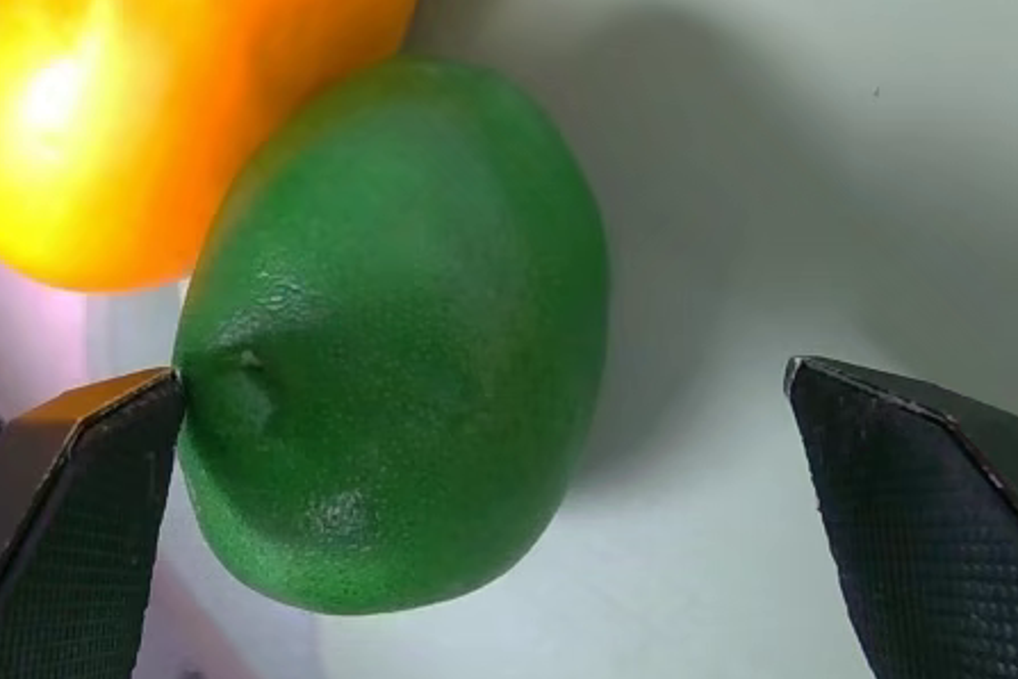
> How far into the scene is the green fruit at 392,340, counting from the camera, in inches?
Its depth is about 4 inches.
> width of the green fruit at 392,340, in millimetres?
My estimate is 48 millimetres.
